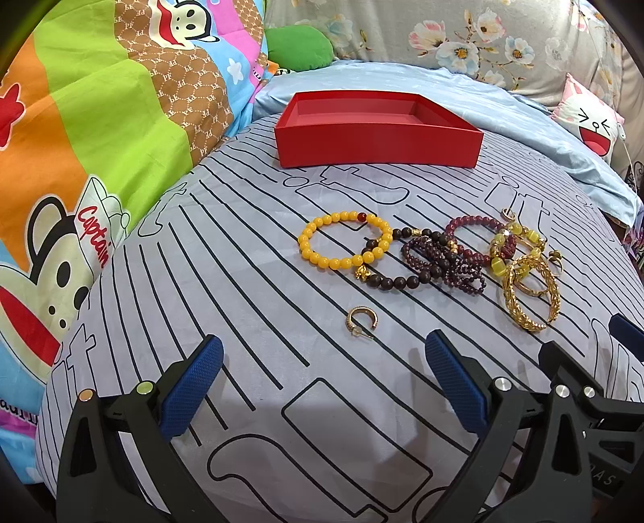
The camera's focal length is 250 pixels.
Q1. Straight-line distance, the spot at (132, 284) to the spot at (190, 276)?
(A) 118 millimeters
(B) 61 millimeters
(C) 32 millimeters
(D) 227 millimeters
A1. (B) 61 millimeters

Q2. How far away from the viewer does the spot at (190, 276) sit?
(A) 165 millimeters
(B) 485 millimeters
(C) 283 millimeters
(D) 830 millimeters
A2. (A) 165 millimeters

Q3. For this image, is the camera closer to the spot at (326, 147) or not, when compared with the spot at (132, 284)?
(A) Yes
(B) No
A3. (B) No

